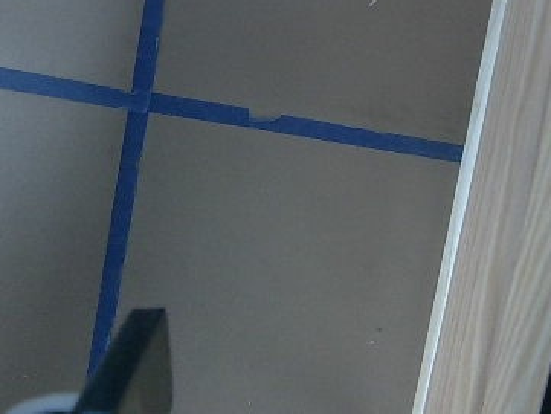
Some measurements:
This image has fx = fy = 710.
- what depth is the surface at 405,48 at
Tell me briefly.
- Somewhere near 36.2 centimetres.
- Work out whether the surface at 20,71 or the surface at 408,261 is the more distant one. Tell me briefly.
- It would be the surface at 408,261.
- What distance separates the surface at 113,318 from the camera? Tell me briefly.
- 38.6 centimetres.
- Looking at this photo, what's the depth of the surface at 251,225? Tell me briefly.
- I'd say 38.0 centimetres.
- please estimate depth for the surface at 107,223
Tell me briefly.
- 37.1 centimetres from the camera.
